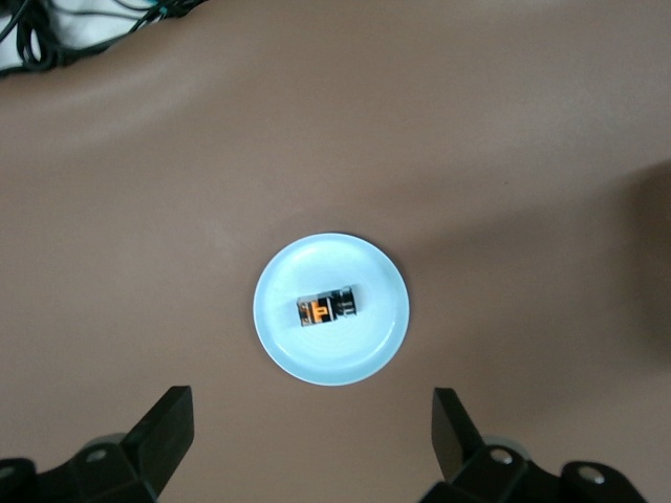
How far apart are the fingertips and the light-blue plate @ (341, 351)?
34.1cm
